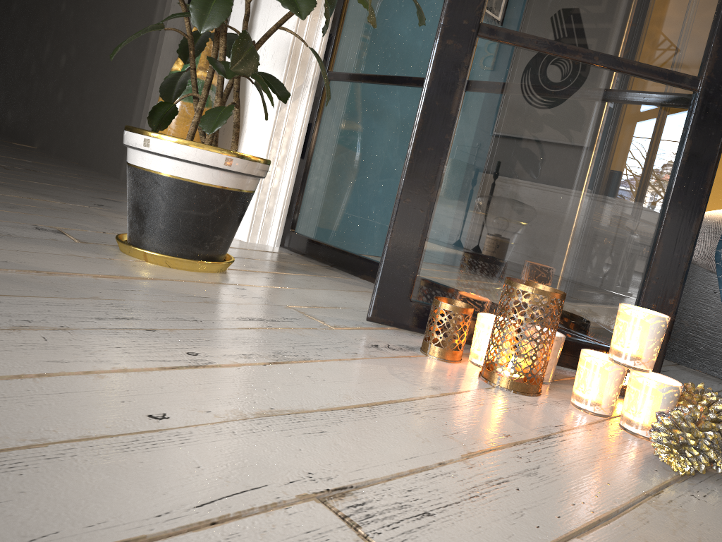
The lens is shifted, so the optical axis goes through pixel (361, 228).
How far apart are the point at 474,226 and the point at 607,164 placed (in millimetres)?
310

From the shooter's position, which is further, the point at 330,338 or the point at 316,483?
the point at 330,338

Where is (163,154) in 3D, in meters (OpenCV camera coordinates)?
(-0.44, -0.16, 1.38)

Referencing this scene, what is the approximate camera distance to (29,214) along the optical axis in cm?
169

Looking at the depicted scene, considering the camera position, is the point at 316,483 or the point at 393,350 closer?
the point at 316,483

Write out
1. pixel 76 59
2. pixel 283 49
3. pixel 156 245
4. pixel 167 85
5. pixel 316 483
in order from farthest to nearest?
pixel 76 59
pixel 283 49
pixel 167 85
pixel 156 245
pixel 316 483

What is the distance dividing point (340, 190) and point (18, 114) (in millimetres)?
3814

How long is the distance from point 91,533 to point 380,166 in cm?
162

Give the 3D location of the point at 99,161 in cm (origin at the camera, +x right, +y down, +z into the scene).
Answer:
(-155, -40, 369)

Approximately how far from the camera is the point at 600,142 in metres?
1.32

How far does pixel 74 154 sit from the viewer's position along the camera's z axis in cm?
397

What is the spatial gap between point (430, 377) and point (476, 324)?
205 mm

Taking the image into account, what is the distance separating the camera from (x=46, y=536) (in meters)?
0.43

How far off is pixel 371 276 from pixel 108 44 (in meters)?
2.74

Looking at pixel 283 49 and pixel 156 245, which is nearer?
pixel 156 245

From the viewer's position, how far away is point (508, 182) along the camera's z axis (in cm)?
132

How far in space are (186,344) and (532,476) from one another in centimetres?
51

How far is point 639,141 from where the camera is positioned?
51.8 inches

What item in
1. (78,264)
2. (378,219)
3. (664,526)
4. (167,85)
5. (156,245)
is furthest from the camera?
(378,219)

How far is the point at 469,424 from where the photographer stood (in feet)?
2.87

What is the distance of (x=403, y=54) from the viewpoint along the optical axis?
198 centimetres

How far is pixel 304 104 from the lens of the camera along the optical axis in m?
2.21

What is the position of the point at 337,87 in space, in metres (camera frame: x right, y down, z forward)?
(-0.08, -0.49, 2.18)
